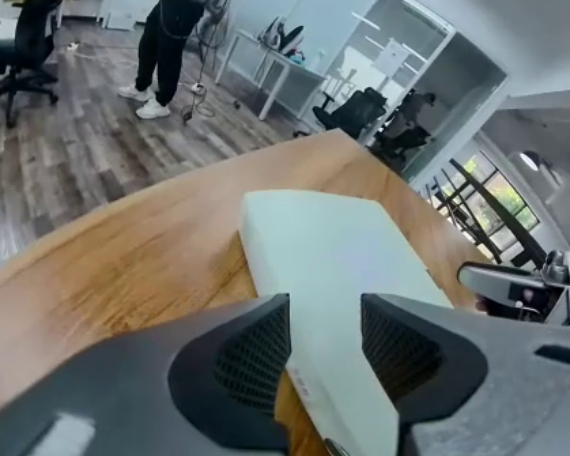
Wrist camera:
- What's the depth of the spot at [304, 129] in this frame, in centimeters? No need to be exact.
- From the lens, the spot at [304, 129] is about 265 centimeters away.
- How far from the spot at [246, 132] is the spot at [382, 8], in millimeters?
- The spot at [246, 132] lies at a distance from the spot at [382, 8] of about 2446 millimeters.
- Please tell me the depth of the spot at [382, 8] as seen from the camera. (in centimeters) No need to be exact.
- The spot at [382, 8] lies at roughly 152 centimeters from the camera.
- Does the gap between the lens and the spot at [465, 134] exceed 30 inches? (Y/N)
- Y
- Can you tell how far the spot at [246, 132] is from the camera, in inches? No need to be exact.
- The camera sees the spot at [246, 132] at a depth of 75 inches.
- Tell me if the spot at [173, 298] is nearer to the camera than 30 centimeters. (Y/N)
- Y
